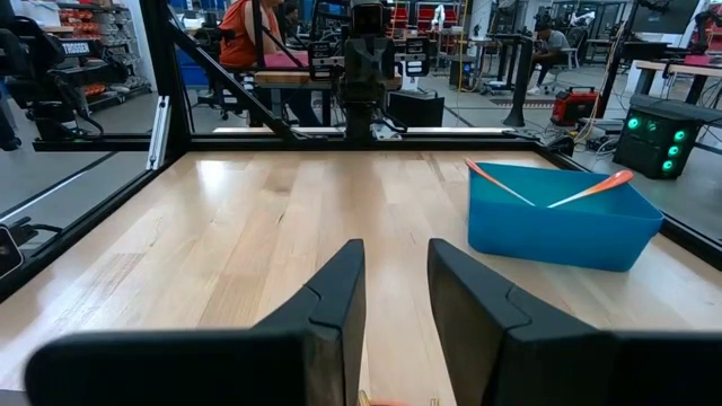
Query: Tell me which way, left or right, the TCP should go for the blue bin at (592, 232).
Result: Right
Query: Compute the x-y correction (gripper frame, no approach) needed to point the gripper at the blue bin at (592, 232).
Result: 225 mm right, then 103 mm down
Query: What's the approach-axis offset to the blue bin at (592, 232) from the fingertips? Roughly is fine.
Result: Around 242 mm
